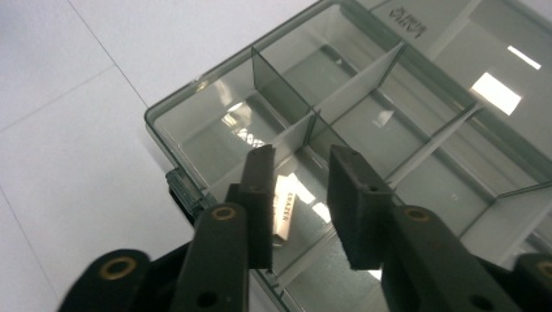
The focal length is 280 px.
Find the depth of the small pale eraser at (x=284, y=211).
=> Approximately 15.2cm
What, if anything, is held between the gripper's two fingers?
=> The gripper does not appear to be holding anything, as its fingers are apart with a gap between them.
what is distance between the spot at pixel (x=314, y=250) and the small pale eraser at (x=284, y=211)
=> Approximately 2.6cm
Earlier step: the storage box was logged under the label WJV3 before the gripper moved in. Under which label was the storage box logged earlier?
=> The storage box was logged under the label WJV3.
Estimate the distance between the camera and the spot at pixel (x=503, y=207).
=> Approximately 14.9cm
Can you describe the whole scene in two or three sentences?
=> A dark two-fingered gripper reaches over a clear plastic box split into compartments by thin dividers. A small pale block lies in one compartment, and bright reflections show on the plastic. The box rests on a light surface marked with thin dark lines.
How far does the camera sit from the spot at pixel (x=314, y=250)?
=> Approximately 15.0cm
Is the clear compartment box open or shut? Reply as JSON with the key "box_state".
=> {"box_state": "open"}
